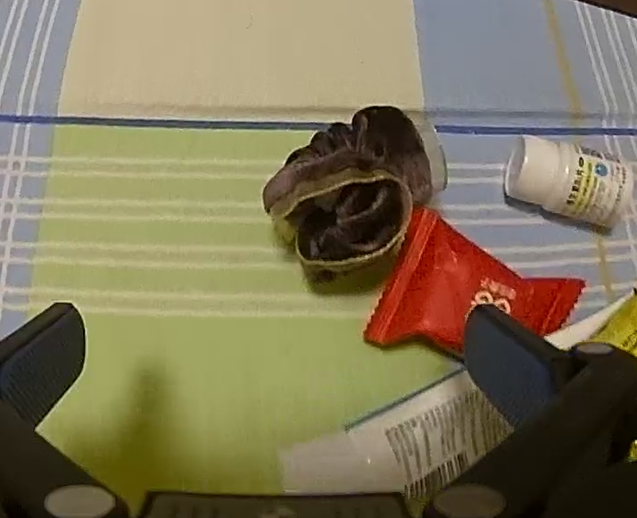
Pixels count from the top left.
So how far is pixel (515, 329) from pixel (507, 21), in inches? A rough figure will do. Around 8 in.
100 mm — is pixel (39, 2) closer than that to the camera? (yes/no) no
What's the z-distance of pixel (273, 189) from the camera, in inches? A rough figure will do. I'd estimate 8 in.
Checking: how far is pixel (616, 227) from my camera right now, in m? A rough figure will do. It's about 0.26 m away.
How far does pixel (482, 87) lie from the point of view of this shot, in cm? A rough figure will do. It's roughly 27 cm from the lens.
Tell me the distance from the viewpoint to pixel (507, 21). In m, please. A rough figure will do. Pixel (507, 21) sits about 0.28 m away.
